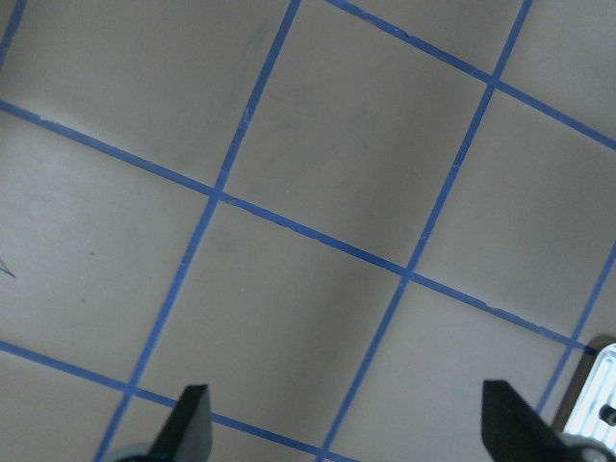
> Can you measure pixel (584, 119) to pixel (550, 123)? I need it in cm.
4.4 centimetres
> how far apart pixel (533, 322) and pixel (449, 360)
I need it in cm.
11.6 centimetres
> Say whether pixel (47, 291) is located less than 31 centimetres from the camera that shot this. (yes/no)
no
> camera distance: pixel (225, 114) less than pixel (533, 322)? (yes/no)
yes
